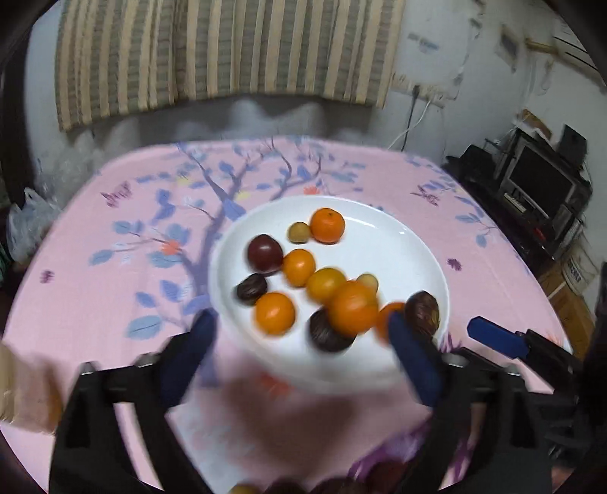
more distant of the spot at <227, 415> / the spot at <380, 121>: The spot at <380, 121>
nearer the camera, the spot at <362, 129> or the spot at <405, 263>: The spot at <405, 263>
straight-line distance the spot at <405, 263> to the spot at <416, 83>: 1.014 meters
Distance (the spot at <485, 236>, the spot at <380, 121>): 0.792 meters
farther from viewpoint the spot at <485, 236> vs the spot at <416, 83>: The spot at <416, 83>
